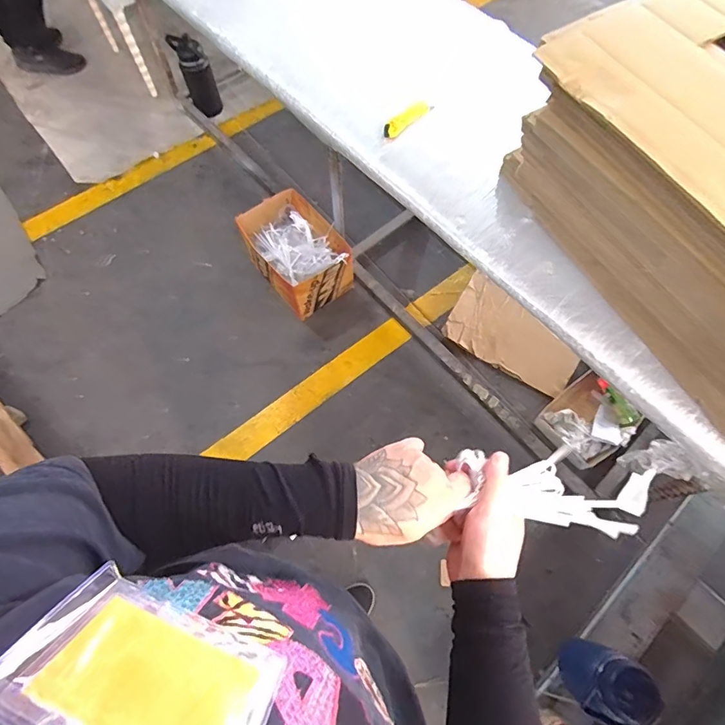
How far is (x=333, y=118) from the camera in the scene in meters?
1.046

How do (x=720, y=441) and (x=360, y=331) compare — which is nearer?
(x=720, y=441)

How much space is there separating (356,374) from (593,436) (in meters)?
0.794

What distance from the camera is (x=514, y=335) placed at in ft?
5.110

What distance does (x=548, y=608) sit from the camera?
1.243 metres

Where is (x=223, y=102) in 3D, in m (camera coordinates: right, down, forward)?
(-0.634, -1.185, 2.012)

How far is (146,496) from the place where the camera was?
0.342 meters

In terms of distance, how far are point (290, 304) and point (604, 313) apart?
1.065 metres

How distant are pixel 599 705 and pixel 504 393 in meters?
0.836

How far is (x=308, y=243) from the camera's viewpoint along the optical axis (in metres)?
1.629

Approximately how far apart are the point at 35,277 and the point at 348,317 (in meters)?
1.257

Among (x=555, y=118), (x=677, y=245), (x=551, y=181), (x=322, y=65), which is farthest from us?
(x=322, y=65)

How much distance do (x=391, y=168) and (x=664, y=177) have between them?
0.554 m

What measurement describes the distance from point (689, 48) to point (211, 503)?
33.33 inches

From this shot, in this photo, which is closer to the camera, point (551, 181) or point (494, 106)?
point (551, 181)

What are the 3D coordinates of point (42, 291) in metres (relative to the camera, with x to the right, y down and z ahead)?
(-1.208, -0.268, 1.669)

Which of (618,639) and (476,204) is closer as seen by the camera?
(476,204)

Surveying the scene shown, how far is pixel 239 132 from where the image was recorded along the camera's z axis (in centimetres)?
202.3

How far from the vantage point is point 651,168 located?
565 millimetres

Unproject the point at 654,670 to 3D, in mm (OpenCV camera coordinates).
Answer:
(694, 732, 1051)

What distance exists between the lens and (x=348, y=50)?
4.588 feet

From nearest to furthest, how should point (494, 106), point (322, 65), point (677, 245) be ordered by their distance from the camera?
point (677, 245) < point (494, 106) < point (322, 65)

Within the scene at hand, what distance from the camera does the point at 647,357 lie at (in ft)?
2.566
